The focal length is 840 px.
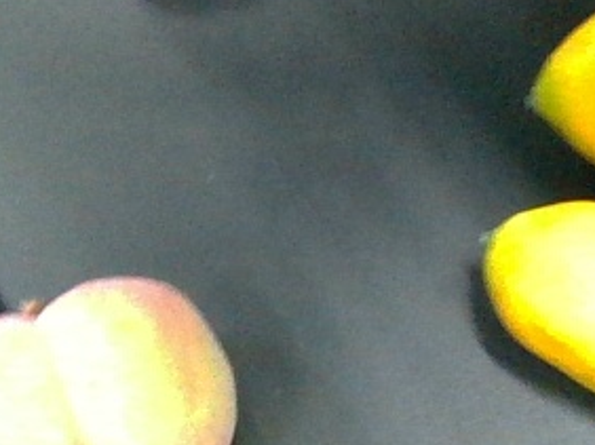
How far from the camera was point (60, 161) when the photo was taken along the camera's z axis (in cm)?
34.3

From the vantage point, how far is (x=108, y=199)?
0.333m

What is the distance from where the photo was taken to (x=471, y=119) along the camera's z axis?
0.324 metres

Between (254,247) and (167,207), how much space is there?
0.038m

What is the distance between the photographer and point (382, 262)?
30.6cm

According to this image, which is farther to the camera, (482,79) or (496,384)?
(482,79)

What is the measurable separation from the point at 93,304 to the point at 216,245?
76 millimetres

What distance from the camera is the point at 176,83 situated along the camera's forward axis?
0.349 m

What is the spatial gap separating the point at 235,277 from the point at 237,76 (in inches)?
3.36

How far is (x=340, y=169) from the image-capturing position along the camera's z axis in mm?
323

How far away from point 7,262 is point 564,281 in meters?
0.206

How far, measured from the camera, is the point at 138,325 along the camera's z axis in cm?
25.1

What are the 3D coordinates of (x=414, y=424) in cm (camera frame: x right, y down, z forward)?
(4.0, 6.9, 28.1)

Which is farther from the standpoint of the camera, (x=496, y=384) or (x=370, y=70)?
(x=370, y=70)

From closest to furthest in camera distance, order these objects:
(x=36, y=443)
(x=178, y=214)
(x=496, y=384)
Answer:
(x=36, y=443)
(x=496, y=384)
(x=178, y=214)

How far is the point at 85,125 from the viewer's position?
0.348m

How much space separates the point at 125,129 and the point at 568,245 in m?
0.182

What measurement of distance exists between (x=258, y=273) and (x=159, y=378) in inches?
2.95

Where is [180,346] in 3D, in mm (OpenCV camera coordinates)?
(-35, 38, 257)

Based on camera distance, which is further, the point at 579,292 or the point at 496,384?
the point at 496,384

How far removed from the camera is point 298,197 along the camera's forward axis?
321mm

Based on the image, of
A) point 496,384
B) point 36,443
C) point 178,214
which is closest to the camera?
point 36,443

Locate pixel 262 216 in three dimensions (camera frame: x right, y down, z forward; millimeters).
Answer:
(-12, -2, 320)
